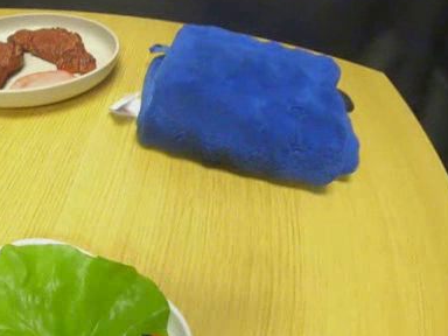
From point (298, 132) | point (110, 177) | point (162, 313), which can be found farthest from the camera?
point (298, 132)

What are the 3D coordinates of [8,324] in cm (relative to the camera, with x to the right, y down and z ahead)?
(-9.5, 8.7, 14.5)

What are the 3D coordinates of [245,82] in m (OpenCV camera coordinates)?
(0.021, -0.076, 0.301)

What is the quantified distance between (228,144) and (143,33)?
29.2 cm

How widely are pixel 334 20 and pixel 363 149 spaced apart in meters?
0.366

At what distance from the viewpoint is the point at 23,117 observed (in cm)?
30.3

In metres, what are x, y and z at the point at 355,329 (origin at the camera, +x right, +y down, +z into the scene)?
(0.098, 0.109, 0.219)

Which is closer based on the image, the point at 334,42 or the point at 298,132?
the point at 298,132

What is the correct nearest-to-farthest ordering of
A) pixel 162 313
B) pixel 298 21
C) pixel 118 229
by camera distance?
1. pixel 162 313
2. pixel 118 229
3. pixel 298 21

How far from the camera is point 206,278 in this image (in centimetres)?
22.1

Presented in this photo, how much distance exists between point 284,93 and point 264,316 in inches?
7.35

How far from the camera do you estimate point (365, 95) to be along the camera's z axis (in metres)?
0.509

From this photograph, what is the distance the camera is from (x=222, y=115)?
0.940ft

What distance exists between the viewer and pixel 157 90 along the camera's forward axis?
0.929ft

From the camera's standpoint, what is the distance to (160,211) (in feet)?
0.832

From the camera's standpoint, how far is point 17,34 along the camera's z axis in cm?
39.5

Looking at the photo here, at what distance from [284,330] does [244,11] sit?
568 mm

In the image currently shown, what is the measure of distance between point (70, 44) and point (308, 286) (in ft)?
1.174

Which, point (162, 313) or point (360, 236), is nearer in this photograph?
point (162, 313)

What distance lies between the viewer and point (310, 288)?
23.5cm

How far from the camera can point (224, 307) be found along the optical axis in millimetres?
209

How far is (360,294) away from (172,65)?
0.238 metres

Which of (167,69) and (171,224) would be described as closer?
(171,224)
